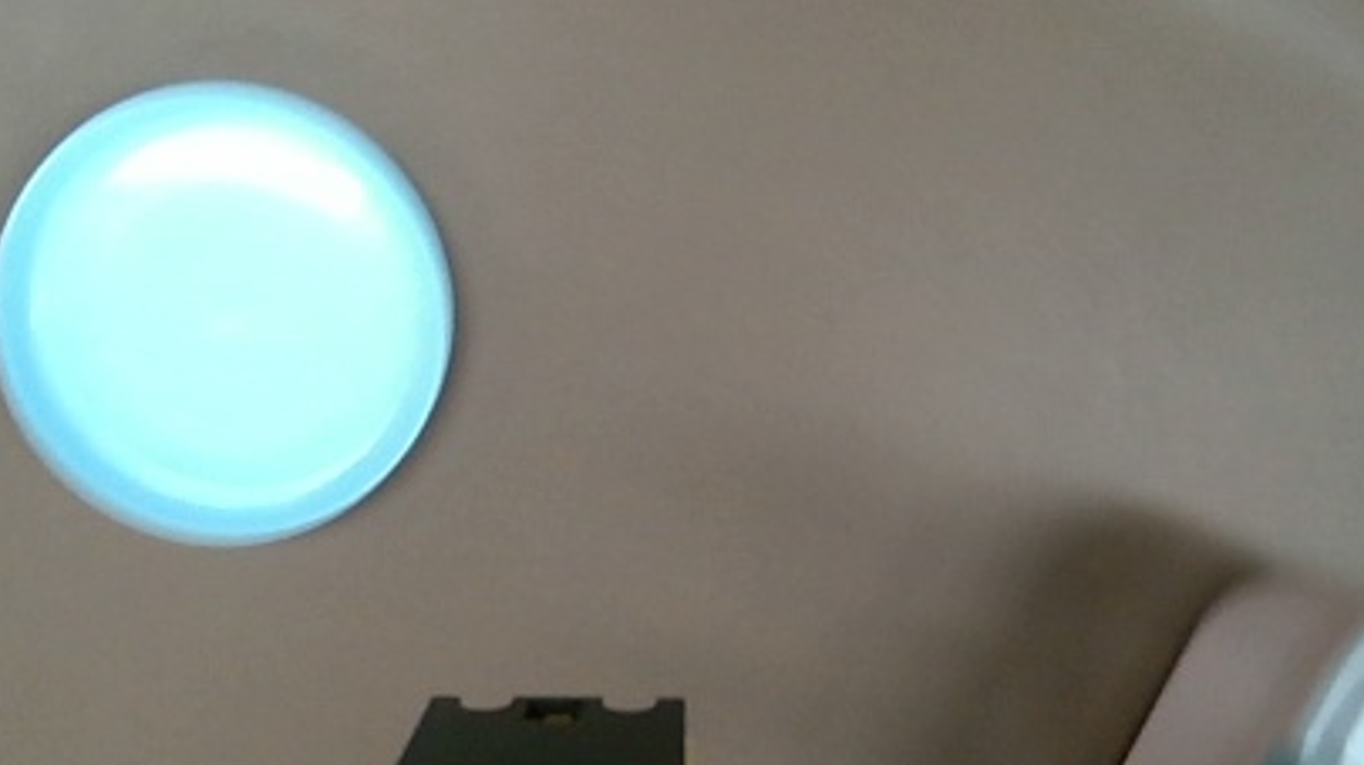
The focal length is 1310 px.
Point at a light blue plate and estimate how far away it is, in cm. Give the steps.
Position in the image: (220, 274)
Opposite edges: (56, 149), (385, 477)
Size in the image = sqrt((385 - 56)^2 + (477 - 149)^2) = 465 px
Real size ≈ 18.8 cm
Depth = focal length * real size / size in the image = 1310 * 18.8 / 465 = 53.0 cm
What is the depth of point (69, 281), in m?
0.546
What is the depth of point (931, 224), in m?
0.579
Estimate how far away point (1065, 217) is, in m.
0.583
